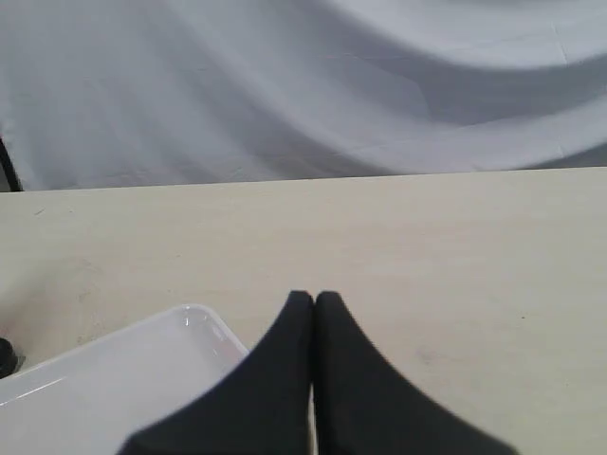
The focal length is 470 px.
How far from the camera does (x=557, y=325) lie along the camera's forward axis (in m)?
0.414

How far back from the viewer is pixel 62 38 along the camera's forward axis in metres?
1.003

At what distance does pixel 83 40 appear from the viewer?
3.306 feet

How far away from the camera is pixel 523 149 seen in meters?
1.235

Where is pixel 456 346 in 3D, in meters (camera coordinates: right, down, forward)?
(0.130, 0.117, 0.397)

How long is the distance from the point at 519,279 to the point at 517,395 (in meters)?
0.153

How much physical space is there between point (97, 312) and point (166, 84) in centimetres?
72.3

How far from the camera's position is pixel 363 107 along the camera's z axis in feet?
3.720

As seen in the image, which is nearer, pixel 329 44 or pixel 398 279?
pixel 398 279

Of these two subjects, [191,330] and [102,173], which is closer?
[191,330]

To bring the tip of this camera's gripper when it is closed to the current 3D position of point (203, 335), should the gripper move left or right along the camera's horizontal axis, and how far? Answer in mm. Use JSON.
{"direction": "left", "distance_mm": 90}

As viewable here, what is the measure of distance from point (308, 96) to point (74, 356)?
2.747ft

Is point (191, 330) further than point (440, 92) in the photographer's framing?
No

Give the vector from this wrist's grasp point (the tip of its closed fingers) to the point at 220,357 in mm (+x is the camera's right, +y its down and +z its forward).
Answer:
(-70, 92, 274)

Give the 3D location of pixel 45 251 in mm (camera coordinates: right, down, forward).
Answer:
(-310, 52, 568)

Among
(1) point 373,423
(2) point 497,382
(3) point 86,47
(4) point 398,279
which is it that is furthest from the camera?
(3) point 86,47

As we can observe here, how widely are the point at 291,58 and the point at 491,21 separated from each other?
46.6 cm

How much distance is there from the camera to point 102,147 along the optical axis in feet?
3.686

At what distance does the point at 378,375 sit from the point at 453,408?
1.002 feet

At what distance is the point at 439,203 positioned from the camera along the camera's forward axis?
2.062 feet

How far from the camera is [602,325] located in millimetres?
410

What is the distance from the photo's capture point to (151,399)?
0.360 metres

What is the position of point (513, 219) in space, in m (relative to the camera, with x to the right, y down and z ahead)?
(0.260, 0.014, 0.580)

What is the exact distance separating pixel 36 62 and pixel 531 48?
1124mm

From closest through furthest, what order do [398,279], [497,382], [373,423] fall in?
[373,423] < [497,382] < [398,279]

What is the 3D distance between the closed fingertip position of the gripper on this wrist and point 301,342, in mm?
31

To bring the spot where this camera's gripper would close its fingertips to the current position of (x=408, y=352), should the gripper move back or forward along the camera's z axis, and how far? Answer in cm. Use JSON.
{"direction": "forward", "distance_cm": 27.3}
